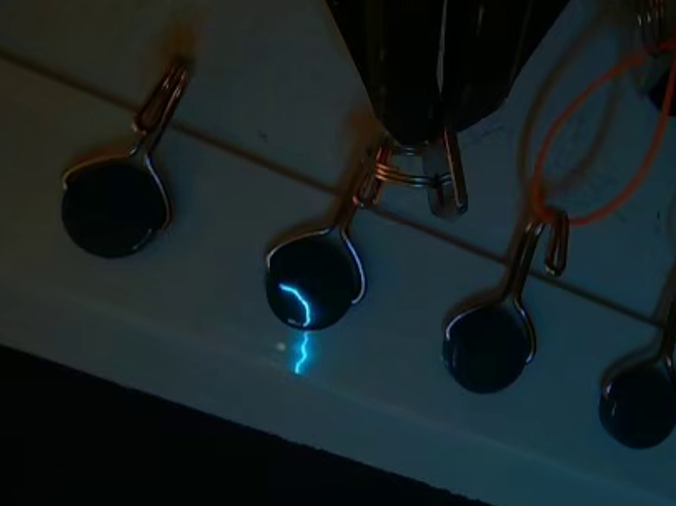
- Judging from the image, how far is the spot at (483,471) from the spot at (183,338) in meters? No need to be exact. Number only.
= 0.07
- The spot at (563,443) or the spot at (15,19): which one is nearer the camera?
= spot at (15,19)
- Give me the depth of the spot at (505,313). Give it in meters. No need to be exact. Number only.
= 0.14
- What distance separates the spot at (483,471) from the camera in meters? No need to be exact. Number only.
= 0.16
